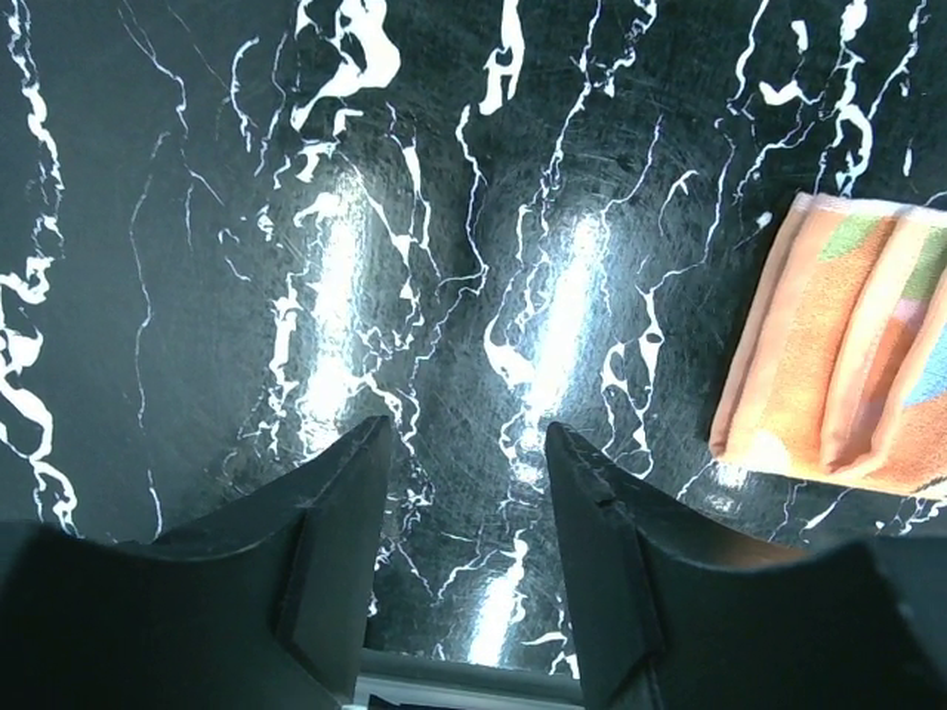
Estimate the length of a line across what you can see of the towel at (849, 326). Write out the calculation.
Physical span: about 12.4 cm
Opposite edges: (825, 481), (870, 200)
Apparent span = sqrt((870 - 825)^2 + (481 - 200)^2) = 285 px
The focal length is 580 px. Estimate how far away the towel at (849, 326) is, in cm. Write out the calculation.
Depth = focal length * physical span / apparent span = 580 * 12.4 / 285 = 25.2 cm
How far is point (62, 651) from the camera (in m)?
0.04
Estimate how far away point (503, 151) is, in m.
0.23
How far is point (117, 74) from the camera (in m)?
0.22
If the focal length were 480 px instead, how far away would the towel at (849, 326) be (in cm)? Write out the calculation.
Depth = focal length * physical span / apparent span = 480 * 12.4 / 285 = 20.9 cm
